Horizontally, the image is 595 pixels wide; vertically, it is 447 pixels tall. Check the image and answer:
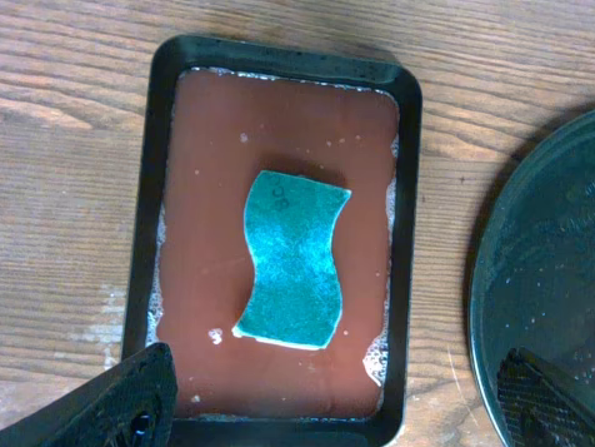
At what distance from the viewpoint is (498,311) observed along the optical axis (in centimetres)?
31.0

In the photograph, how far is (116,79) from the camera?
0.313 meters

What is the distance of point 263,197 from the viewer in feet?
0.943

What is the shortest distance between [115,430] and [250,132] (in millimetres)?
258

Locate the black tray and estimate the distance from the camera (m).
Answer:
(560, 248), 0.318 m

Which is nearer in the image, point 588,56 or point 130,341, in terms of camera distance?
point 130,341

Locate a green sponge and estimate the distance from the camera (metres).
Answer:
[295, 258], 0.291 metres

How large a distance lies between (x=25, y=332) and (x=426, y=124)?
334 millimetres

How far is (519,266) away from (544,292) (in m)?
0.031

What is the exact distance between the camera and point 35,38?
0.312 meters

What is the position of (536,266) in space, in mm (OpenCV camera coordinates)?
(197, 35, 315)

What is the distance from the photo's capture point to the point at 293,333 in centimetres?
28.9

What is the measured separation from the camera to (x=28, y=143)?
0.307 meters

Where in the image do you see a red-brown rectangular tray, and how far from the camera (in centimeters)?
(196,185), 30.6 centimeters

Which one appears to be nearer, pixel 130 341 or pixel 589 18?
pixel 130 341

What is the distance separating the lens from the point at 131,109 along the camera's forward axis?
313 mm

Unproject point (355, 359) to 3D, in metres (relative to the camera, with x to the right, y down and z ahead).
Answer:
(0.045, 0.103, 0.305)

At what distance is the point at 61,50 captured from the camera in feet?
1.024

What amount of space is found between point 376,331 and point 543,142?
0.204 metres
